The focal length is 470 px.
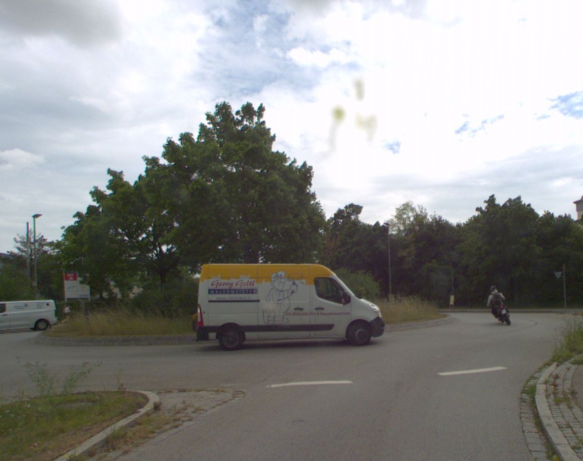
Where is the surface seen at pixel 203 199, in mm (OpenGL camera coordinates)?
(-3082, 1024, -18106)

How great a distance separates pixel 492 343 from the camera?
12.5 m

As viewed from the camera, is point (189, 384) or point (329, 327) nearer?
point (189, 384)

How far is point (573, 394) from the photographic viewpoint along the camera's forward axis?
5.74m

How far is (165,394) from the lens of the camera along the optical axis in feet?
25.3

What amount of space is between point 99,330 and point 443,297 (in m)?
31.7

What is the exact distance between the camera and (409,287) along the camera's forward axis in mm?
46032

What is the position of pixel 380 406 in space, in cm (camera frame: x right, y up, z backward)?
(120, -234, -604)

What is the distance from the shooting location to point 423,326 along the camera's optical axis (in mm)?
18396

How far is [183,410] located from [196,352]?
7.01 metres

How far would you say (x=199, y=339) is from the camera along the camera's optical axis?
44.3ft

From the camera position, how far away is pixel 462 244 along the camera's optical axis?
43.1 m

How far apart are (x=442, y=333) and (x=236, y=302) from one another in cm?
725

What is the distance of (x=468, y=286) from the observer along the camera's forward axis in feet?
132

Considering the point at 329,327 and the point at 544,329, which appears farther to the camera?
the point at 544,329

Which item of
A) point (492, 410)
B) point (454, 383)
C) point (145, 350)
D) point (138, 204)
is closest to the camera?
point (492, 410)

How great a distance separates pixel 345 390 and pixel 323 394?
41cm

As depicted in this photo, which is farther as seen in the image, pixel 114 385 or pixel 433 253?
pixel 433 253

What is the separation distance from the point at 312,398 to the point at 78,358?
9.13 metres

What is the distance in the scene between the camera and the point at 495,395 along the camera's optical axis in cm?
639

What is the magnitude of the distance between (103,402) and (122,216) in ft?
59.1

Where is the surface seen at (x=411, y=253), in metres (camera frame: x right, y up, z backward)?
(11.92, -2.16, -45.27)

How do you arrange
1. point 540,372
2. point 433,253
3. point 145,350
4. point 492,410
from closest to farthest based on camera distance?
point 492,410, point 540,372, point 145,350, point 433,253
